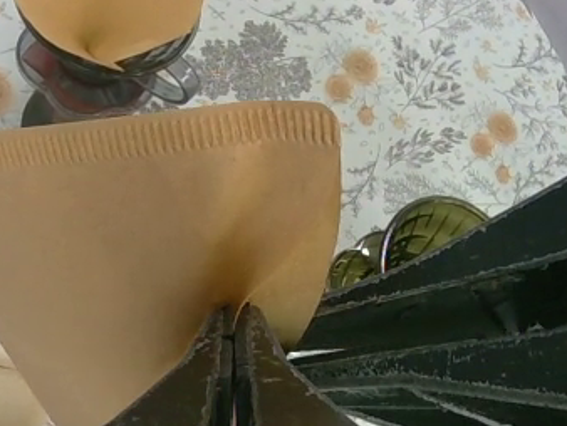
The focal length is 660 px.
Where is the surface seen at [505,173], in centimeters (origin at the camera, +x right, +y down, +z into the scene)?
(24.2, -4.3, 73.4)

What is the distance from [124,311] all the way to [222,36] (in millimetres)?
514

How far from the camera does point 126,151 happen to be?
13.4 cm

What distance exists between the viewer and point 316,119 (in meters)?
0.127

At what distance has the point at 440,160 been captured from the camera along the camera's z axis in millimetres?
701

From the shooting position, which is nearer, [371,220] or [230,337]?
[230,337]

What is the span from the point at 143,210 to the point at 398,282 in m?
0.057

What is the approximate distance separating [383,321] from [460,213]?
30.0cm

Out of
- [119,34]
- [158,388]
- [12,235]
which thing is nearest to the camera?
[158,388]

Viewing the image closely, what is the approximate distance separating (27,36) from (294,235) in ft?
1.102

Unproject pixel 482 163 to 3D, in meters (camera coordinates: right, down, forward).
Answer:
(0.213, -0.053, 0.724)

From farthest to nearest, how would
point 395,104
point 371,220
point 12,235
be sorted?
1. point 395,104
2. point 371,220
3. point 12,235

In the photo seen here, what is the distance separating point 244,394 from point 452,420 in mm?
83

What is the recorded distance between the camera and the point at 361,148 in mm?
665

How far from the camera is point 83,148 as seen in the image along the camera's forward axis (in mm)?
136

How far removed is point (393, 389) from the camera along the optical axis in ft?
0.484

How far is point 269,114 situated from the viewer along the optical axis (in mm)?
126

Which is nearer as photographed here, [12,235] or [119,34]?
[12,235]

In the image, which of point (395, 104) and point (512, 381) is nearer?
point (512, 381)

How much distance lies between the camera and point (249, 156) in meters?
0.130

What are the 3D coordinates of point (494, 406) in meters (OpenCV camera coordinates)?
(0.045, 0.041, 0.142)

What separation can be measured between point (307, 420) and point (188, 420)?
0.050ft

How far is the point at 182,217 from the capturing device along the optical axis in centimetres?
13.9
